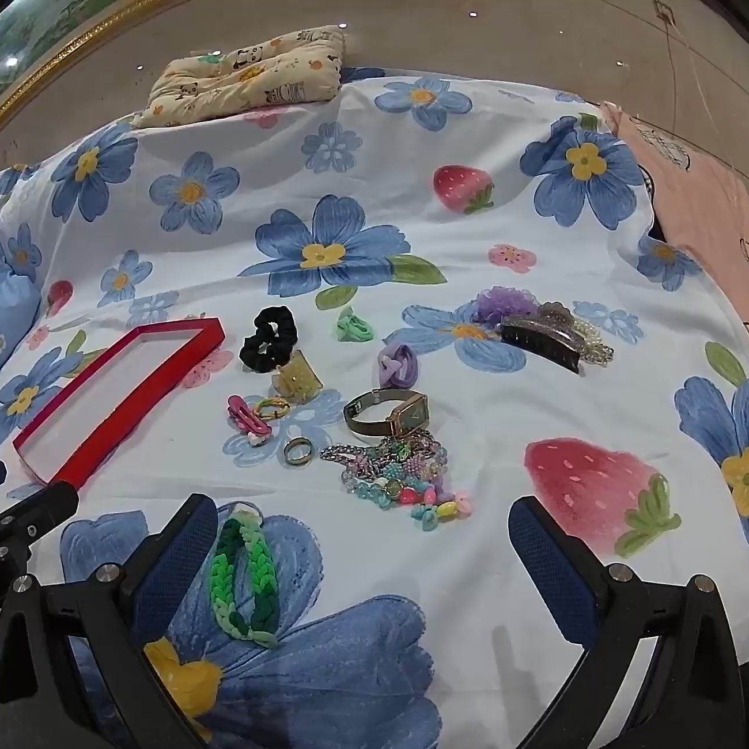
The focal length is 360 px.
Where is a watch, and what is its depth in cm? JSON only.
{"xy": [409, 417], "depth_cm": 26.2}
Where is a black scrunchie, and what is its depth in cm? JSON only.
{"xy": [268, 350], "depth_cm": 35.8}
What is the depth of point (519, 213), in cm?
53.8
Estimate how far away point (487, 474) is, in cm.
22.0
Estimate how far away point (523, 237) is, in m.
0.529
